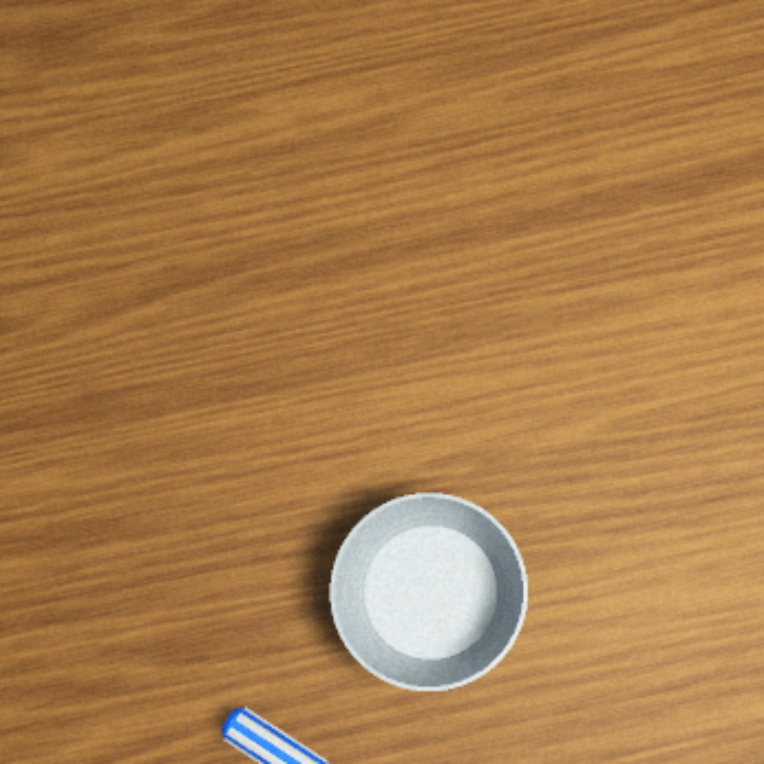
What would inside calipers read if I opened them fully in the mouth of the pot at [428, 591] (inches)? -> 4.1 inches
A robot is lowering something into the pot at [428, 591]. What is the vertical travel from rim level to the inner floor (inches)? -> 2.3 inches
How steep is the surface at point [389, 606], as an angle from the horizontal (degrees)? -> 0 degrees
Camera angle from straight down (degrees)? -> 12 degrees
